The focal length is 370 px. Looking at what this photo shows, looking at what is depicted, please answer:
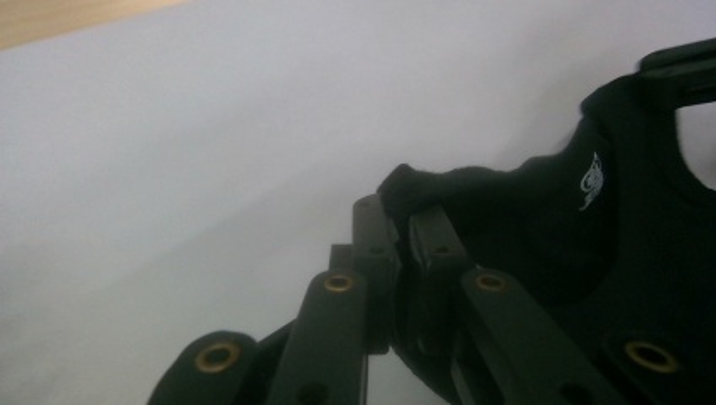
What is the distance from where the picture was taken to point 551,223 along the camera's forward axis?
18.4 centimetres

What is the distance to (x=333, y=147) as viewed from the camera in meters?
0.218

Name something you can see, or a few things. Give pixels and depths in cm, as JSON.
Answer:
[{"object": "white logo", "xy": [593, 179], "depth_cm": 19.9}]

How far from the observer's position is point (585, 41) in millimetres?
305

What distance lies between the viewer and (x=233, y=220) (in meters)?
0.189

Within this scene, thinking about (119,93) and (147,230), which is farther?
(119,93)

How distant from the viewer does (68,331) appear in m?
0.155

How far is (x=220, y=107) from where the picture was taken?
0.221 metres

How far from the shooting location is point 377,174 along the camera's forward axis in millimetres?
214

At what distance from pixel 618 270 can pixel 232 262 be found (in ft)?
0.627

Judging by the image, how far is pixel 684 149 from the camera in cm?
26.1

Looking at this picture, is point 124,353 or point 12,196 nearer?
point 124,353

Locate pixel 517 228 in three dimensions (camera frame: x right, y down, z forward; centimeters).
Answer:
(7.4, 1.2, 17.1)

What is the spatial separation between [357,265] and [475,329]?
27mm

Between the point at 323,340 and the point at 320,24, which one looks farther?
the point at 320,24

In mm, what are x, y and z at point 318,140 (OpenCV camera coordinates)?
(-24, -37, 219)

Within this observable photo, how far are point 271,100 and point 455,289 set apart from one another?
190mm

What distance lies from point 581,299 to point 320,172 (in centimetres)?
14.7
